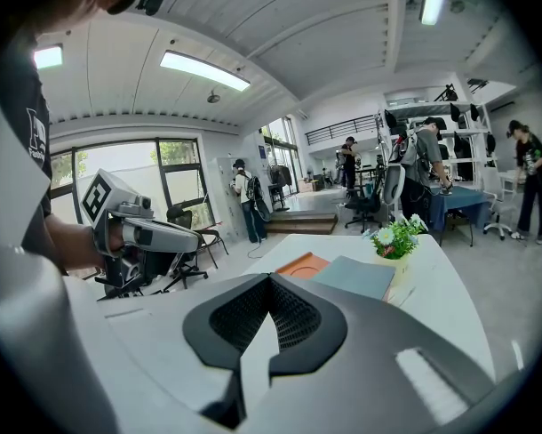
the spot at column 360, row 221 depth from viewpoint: 237 cm
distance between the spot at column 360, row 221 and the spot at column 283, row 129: 469 cm
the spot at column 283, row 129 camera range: 491 cm
